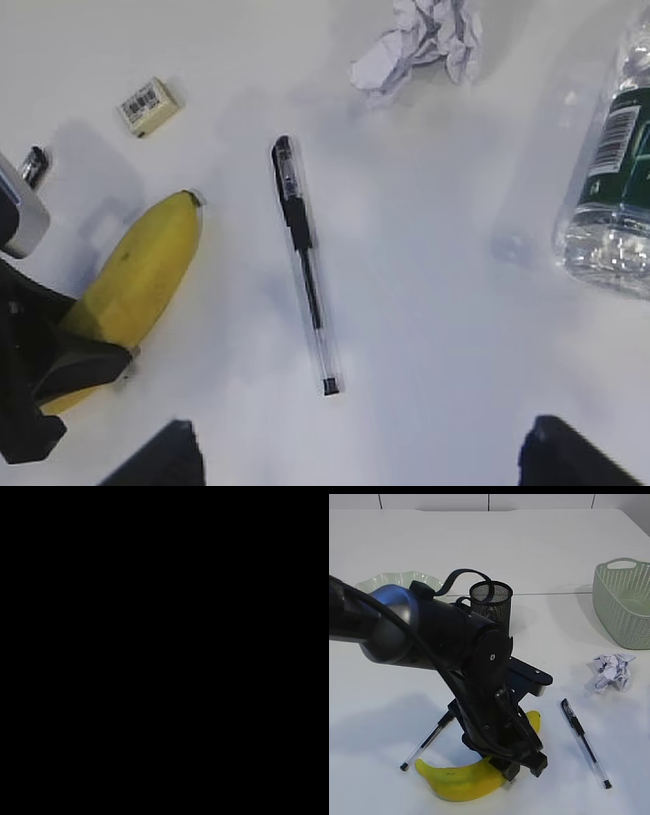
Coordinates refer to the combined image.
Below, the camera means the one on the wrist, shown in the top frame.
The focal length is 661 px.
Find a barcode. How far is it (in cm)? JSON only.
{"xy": [146, 103], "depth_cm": 40.7}
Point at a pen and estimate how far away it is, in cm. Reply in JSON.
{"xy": [304, 263], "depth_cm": 37.4}
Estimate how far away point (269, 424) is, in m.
0.370
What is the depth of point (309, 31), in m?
0.397
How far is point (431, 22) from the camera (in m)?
0.334
